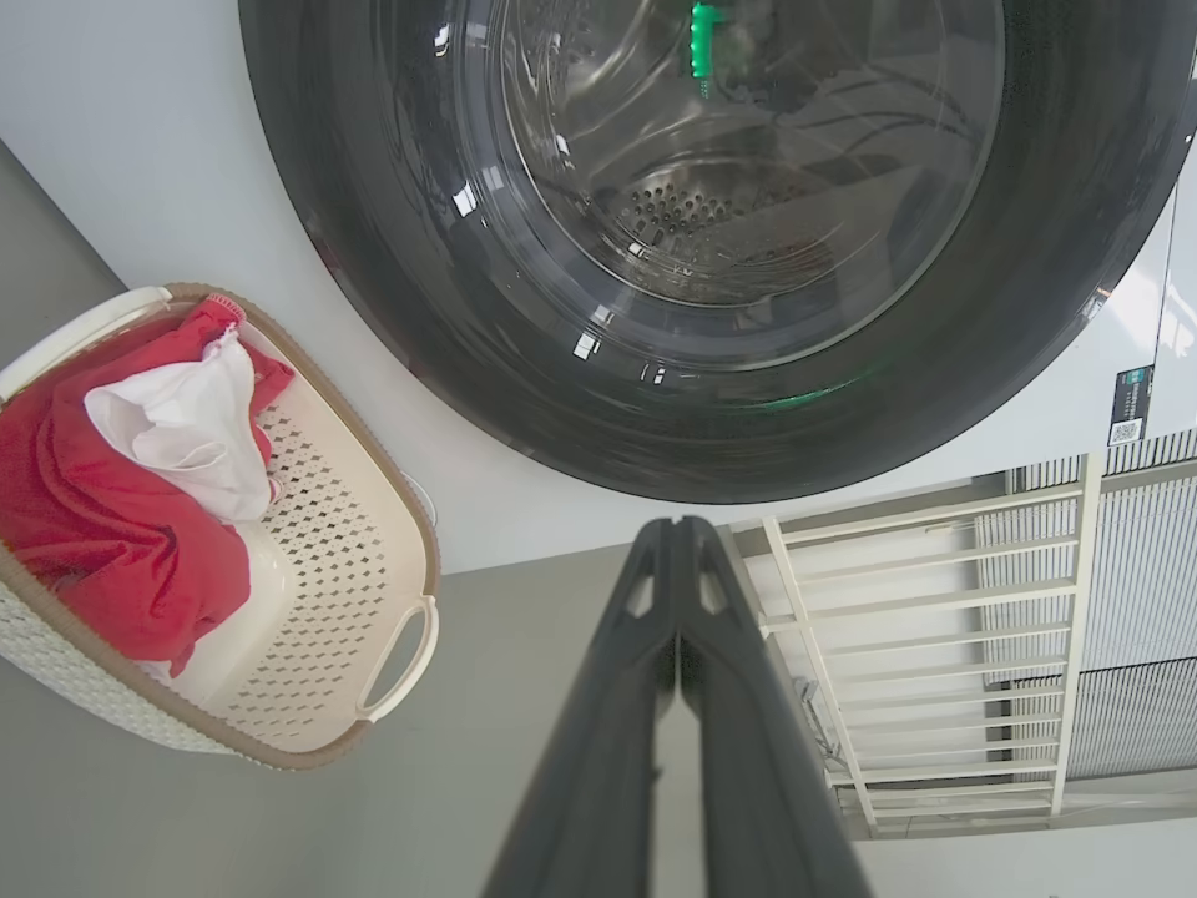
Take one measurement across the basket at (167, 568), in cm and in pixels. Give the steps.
Actual size ≈ 25.3 cm
Edge pixels: (49, 687), (340, 397)
Size in pixels = √((340 − 49)² + (687 − 397)²) = 411 px
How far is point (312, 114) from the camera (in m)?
0.325
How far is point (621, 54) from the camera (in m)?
0.367
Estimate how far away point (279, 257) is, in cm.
41.2
